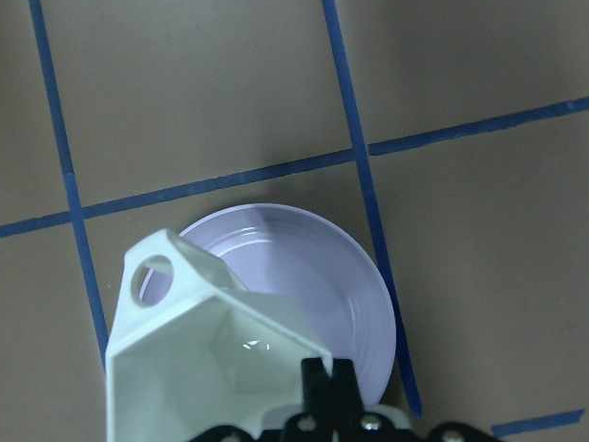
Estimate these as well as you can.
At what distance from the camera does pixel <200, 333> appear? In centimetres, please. ~19.9 cm.
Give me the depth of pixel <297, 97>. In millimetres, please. ~351 mm.
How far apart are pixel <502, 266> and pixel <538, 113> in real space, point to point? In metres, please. ~0.123 m.
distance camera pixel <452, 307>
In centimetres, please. ~34.8 cm.
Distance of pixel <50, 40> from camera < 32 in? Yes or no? Yes.
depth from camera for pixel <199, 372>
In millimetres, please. ~205 mm.
